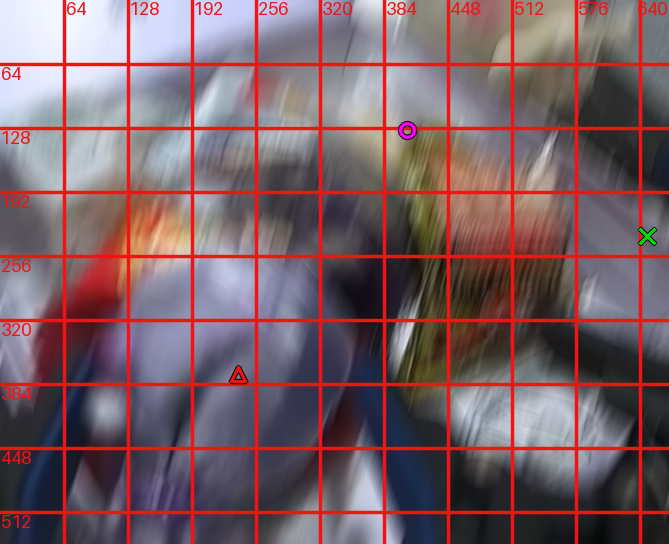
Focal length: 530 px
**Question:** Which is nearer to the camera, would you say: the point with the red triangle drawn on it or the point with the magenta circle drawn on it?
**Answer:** point with the red triangle drawn on it

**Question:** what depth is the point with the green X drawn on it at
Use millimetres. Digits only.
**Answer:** 194

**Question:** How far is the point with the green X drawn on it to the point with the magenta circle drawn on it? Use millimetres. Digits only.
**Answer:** 118

